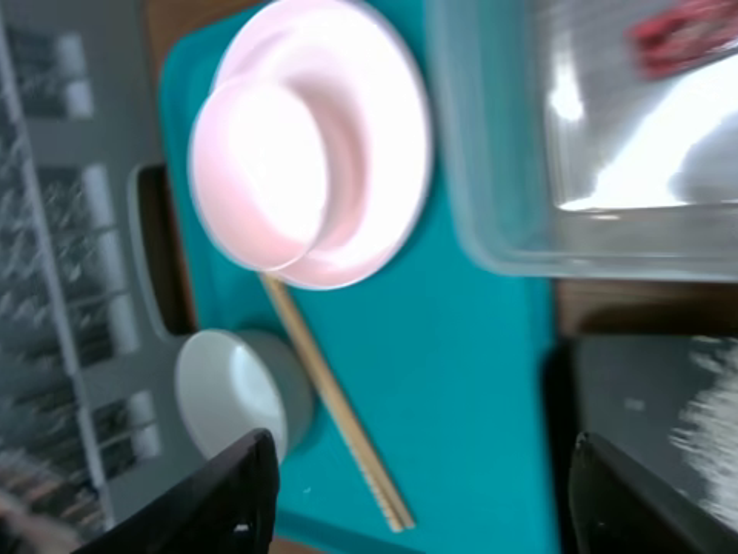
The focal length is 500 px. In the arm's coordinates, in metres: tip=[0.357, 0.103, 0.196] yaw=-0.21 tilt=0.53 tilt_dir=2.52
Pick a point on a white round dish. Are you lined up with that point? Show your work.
White round dish: at (243, 385)
Where the gripper would land: (601, 268)
Gap right in the image ≈ -0.281 m
Gap up in the image ≈ -0.131 m
Image right, in the arm's axes = (cos(yaw), sin(yaw)) = (cos(-0.21), sin(-0.21)) = (0.978, -0.208)
Image up, in the arm's axes = (-sin(yaw), cos(yaw)) = (0.208, 0.978)
Move = gap right × image right + gap up × image up = -0.281 × (0.978, -0.208) + (-0.131) × (0.208, 0.978) = (-0.302, -0.070) m
Target = tip + move = (0.357, 0.103) + (-0.302, -0.070) = (0.055, 0.033) m
Length of the move = √((-0.302)² + (-0.070)²) = 0.310 m
Lined up (within 0.02 m)? 0.310 ≥ 0.02, so no
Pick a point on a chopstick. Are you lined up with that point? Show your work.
Chopstick: at (386, 494)
Where the gripper would land: (601, 268)
Gap right in the image ≈ -0.137 m
Gap up in the image ≈ -0.187 m
Image right, in the arm's axes = (cos(yaw), sin(yaw)) = (cos(-0.21), sin(-0.21)) = (0.978, -0.208)
Image up, in the arm's axes = (-sin(yaw), cos(yaw)) = (0.208, 0.978)
Move = gap right × image right + gap up × image up = -0.137 × (0.978, -0.208) + (-0.187) × (0.208, 0.978) = (-0.173, -0.154) m
Target = tip + move = (0.357, 0.103) + (-0.173, -0.154) = (0.184, -0.051) m
Length of the move = √((-0.173)² + (-0.154)²) = 0.232 m
Lined up (within 0.02 m)? 0.232 ≥ 0.02, so no
